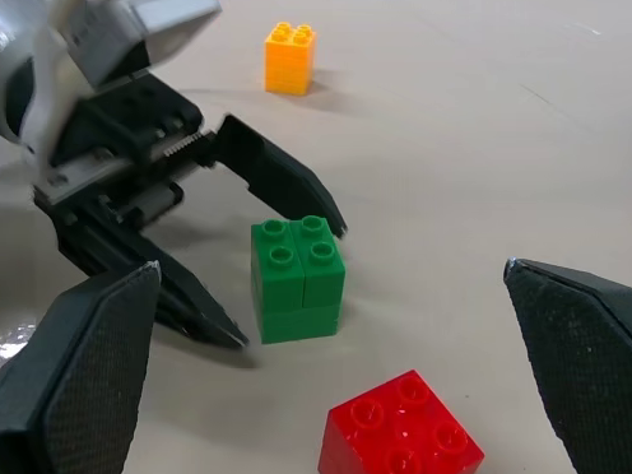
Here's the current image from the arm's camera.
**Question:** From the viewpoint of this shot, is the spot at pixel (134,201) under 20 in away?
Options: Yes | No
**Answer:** Yes

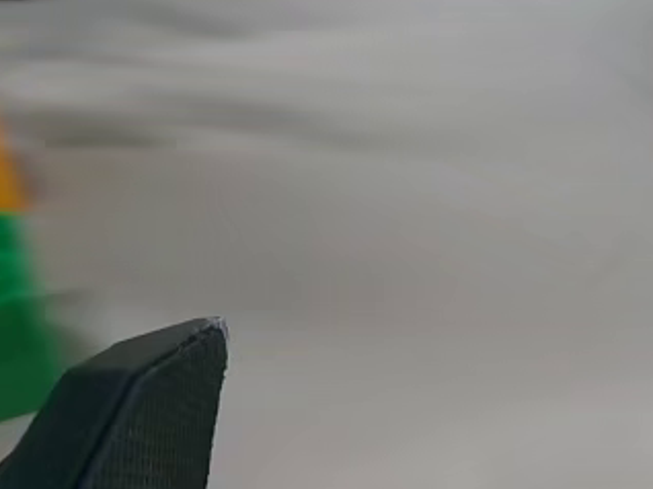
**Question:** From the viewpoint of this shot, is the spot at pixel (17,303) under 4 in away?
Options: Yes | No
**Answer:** No

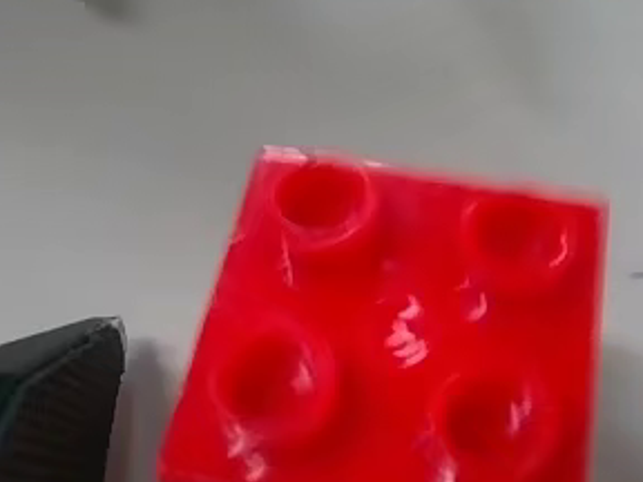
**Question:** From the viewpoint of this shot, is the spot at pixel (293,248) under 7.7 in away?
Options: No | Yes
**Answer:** Yes

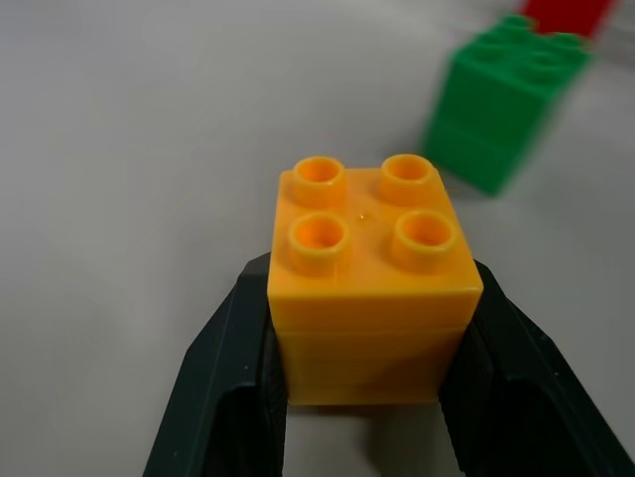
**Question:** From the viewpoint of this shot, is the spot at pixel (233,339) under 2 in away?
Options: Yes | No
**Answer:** No

